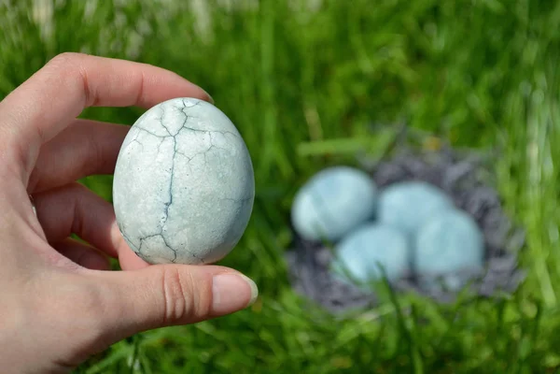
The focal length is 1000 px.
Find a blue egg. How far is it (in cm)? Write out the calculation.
Pixel: (333, 203)
Endpoints: (293, 225), (372, 181)
Size in pixels = √((372 - 293)² + (225 - 181)²) = 90 px
Physical size ≈ 4.9 cm
Depth = focal length · physical size / size in pixels = 1000 · 4.9 / 90 = 54.4 cm
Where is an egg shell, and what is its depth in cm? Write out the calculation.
Pixel: (182, 183)
Endpoints: (178, 262), (186, 97)
Size in pixels = √((186 - 178)² + (262 - 97)²) = 165 px
Physical size ≈ 6.1 cm
Depth = focal length · physical size / size in pixels = 1000 · 6.1 / 165 = 37.0 cm
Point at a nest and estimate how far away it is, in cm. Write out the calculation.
Pixel: (464, 195)
Endpoints: (292, 281), (501, 205)
Size in pixels = √((501 - 292)² + (281 - 205)²) = 222 px
Physical size ≈ 12.3 cm
Depth = focal length · physical size / size in pixels = 1000 · 12.3 / 222 = 55.4 cm
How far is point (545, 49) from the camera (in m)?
0.567
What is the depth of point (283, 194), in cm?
56.9
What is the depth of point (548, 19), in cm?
57.8
